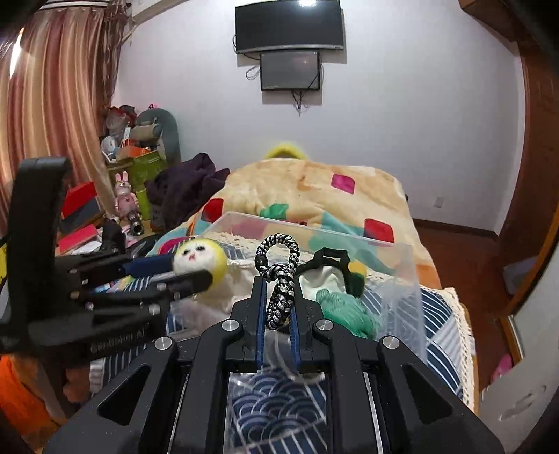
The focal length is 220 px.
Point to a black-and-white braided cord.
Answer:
(280, 276)

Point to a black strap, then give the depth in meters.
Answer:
[332,255], 0.236 meters

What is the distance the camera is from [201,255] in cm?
17.4

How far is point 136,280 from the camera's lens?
283mm

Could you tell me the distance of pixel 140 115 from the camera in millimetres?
1429

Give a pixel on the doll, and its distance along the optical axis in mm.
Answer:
(199, 260), 171 mm

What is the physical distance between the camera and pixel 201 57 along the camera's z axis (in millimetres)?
1175

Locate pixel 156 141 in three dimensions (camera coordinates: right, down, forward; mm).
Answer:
(-940, -734, 1448)

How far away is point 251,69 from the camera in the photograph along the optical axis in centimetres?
118.9

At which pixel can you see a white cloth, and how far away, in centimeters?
[325, 279], 23.6 centimeters

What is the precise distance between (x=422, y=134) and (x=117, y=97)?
2738 mm

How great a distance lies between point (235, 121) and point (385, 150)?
43.25 inches

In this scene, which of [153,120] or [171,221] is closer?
[171,221]

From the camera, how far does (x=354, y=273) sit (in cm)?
23.2

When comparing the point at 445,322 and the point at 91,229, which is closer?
the point at 445,322

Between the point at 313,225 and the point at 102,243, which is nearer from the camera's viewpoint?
the point at 313,225

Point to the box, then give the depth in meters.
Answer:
[402,251], 0.232 meters

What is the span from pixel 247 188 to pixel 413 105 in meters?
1.301

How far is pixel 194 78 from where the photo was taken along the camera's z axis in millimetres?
1281

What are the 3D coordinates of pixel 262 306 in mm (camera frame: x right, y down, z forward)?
(-5, 33, 94)

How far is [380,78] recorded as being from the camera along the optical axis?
1.027 meters

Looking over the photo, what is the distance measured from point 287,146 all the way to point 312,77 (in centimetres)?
53.3
